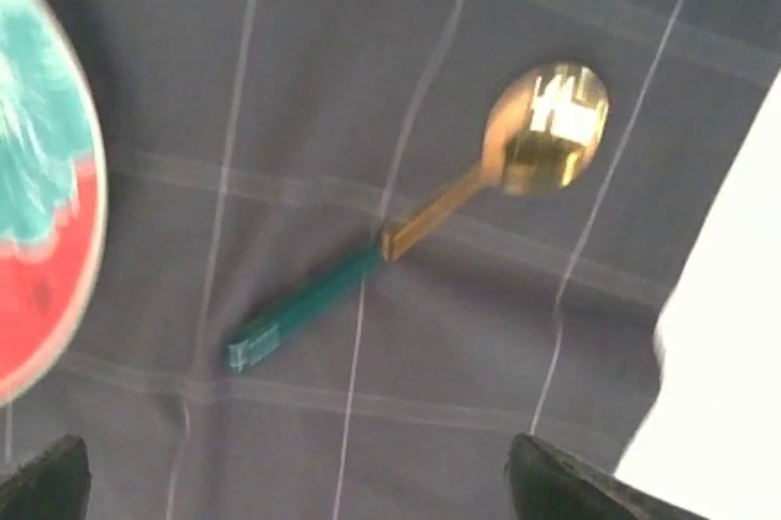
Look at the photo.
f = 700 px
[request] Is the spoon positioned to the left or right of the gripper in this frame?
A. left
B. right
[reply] B. right
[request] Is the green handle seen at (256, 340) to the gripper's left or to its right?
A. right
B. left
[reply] B. left
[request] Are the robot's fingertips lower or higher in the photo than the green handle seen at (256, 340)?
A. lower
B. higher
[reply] A. lower
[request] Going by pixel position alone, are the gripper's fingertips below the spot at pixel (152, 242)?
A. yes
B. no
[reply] A. yes
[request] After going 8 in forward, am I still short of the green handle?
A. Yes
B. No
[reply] B. No
